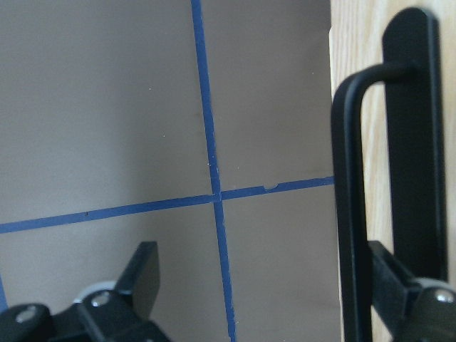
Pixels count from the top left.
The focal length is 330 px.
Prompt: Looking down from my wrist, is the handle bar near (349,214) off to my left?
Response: No

